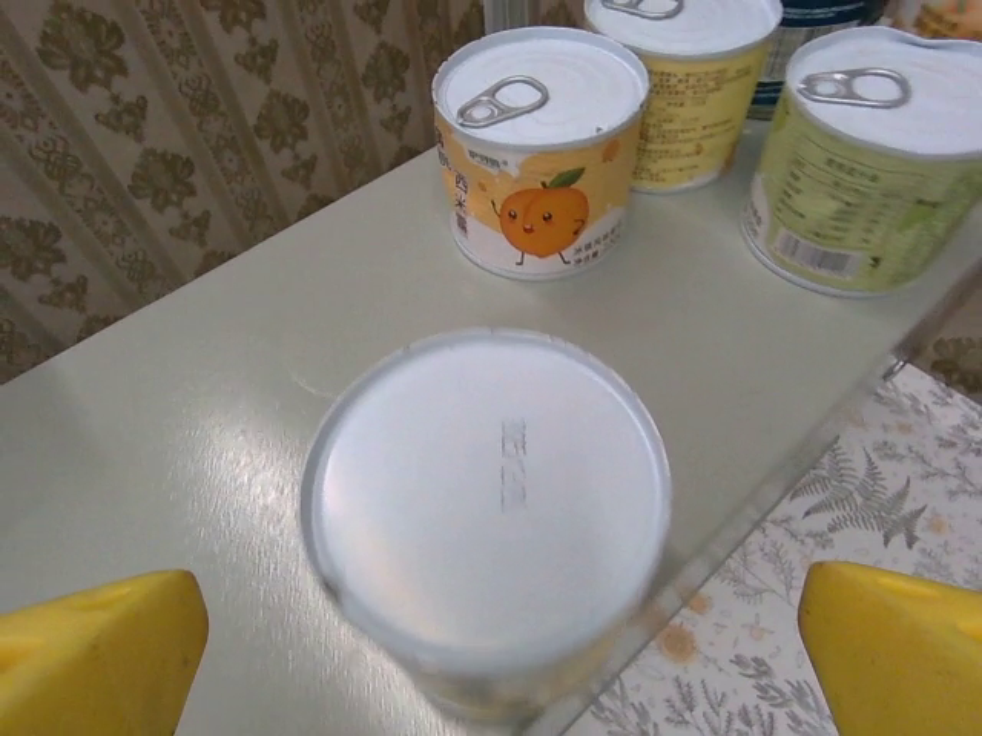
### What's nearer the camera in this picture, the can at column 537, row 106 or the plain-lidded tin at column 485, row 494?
plain-lidded tin

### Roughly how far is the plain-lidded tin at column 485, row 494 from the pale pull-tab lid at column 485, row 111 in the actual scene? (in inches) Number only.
5.5

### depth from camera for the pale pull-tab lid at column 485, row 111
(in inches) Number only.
8.0

